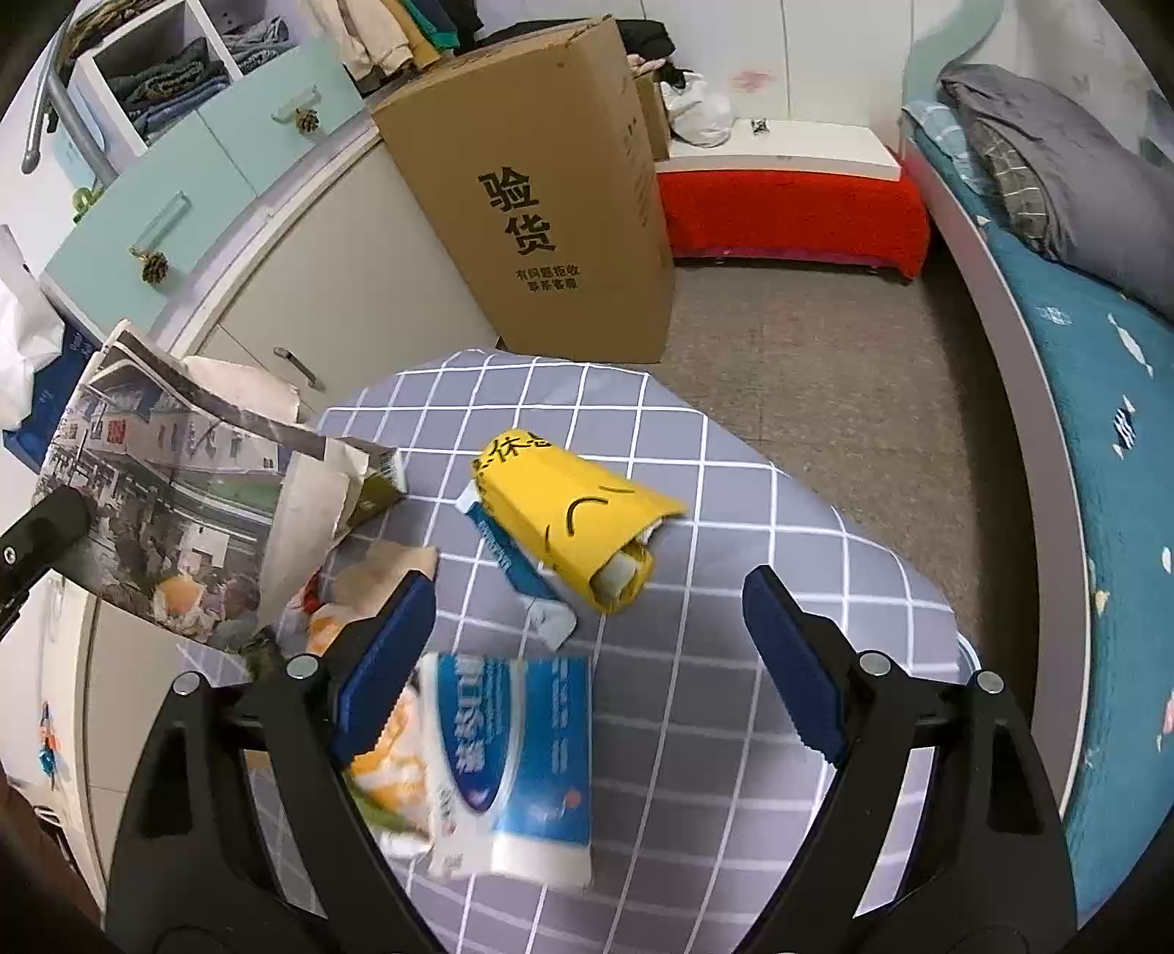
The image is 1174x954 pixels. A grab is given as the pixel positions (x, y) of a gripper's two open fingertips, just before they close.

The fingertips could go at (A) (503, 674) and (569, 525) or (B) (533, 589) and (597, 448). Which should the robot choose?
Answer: B

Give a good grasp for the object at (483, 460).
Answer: [[530, 583], [605, 453]]

